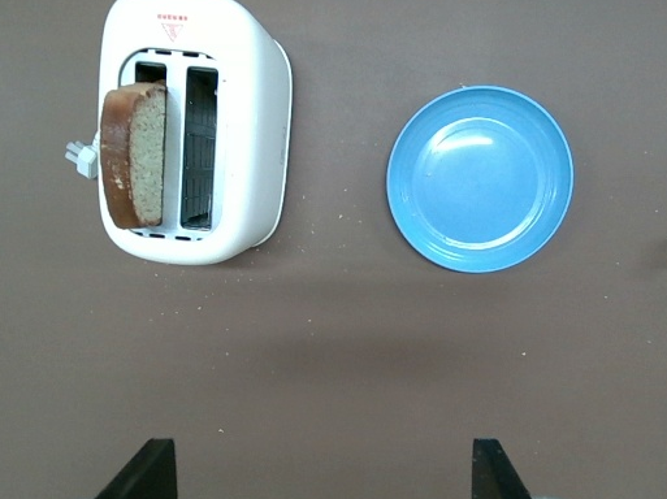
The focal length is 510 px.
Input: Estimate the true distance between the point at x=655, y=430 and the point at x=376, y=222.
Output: 427 millimeters
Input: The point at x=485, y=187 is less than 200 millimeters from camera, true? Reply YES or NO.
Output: NO
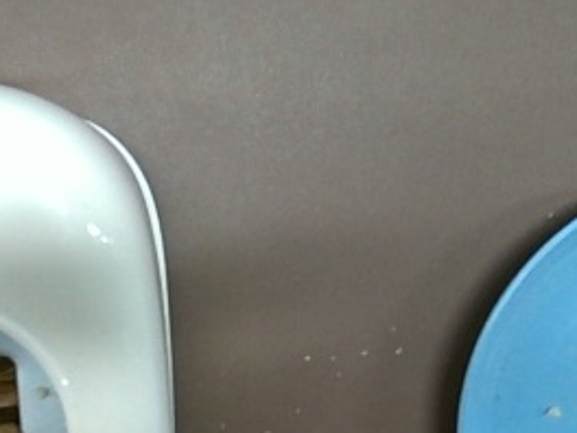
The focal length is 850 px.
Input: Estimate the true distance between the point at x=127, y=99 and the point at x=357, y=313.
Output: 125 millimeters
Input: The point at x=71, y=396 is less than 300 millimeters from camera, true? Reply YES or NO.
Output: YES
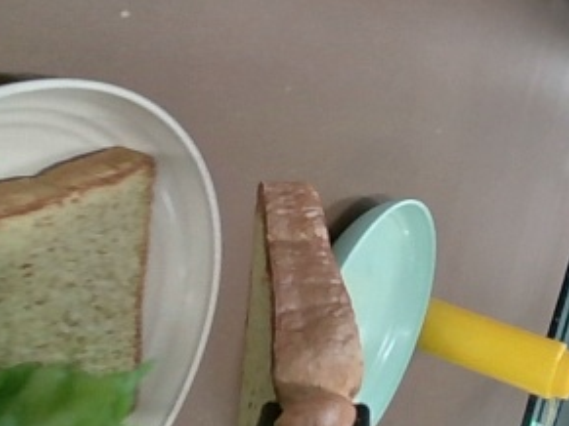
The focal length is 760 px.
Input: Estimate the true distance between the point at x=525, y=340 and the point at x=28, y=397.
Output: 466 millimeters
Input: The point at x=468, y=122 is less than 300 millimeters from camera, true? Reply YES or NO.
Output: NO
